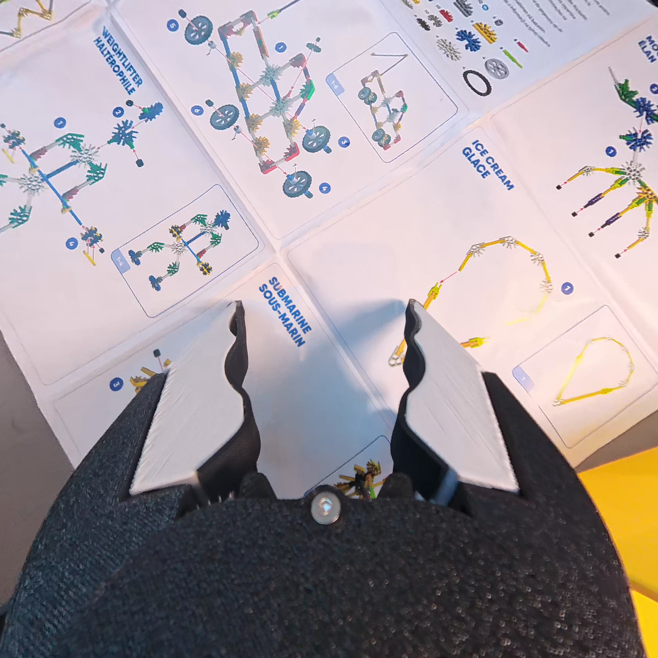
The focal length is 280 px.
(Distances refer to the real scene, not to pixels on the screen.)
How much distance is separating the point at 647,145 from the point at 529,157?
0.073 m

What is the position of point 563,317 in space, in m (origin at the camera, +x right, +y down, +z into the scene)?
(0.132, -0.007, 0.155)

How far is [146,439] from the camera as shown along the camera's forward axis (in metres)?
0.068

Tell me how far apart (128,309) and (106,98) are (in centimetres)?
12.8

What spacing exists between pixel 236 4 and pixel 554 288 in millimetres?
256

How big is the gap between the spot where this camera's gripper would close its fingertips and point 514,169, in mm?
136

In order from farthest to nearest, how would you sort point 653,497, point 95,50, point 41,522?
point 95,50 → point 41,522 → point 653,497

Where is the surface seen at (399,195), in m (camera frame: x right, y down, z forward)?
(0.041, -0.078, 0.161)

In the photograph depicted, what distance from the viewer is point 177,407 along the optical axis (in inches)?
3.00

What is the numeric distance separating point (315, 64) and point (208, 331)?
17.7 centimetres

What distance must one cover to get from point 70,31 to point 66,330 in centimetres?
18.3

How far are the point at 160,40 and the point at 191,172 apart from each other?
0.284ft

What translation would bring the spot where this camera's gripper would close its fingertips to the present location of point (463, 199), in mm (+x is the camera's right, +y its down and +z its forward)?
(78, -61, 8)

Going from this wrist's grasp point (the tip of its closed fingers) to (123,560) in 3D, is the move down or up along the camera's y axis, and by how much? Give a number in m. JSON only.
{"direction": "down", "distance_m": 0.054}

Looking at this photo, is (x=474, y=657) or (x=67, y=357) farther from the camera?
(x=67, y=357)

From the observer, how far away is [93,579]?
4.6 centimetres

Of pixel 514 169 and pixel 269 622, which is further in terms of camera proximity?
pixel 514 169

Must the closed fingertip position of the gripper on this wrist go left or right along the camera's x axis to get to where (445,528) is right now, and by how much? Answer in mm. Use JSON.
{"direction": "right", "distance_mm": 21}

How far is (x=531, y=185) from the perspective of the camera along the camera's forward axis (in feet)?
0.532

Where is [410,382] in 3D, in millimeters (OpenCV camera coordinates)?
(32, 21, 109)

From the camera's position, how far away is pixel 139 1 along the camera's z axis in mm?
169

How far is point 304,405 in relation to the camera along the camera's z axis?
0.485 ft

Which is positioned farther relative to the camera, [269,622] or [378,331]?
[378,331]

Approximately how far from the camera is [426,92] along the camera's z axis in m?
0.167

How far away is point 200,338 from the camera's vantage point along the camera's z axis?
4.09 inches

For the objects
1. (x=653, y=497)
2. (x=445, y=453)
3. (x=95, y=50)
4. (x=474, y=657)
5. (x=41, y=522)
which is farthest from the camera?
(x=95, y=50)

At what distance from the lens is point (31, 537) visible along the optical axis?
0.458 ft
